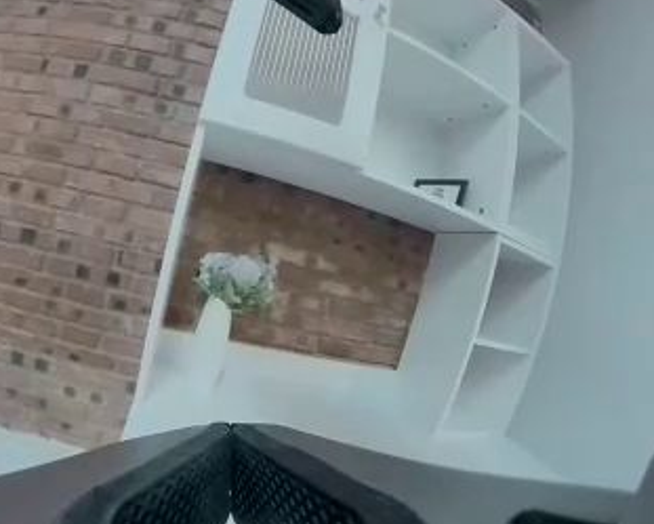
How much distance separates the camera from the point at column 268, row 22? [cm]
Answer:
48.0
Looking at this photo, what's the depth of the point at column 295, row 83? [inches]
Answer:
20.0
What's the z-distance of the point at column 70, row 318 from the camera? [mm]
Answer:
624
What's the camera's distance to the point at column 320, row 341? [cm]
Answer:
92.3
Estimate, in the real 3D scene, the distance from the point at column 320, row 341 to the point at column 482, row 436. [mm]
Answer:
531
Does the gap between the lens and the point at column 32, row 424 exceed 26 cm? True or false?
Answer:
True.
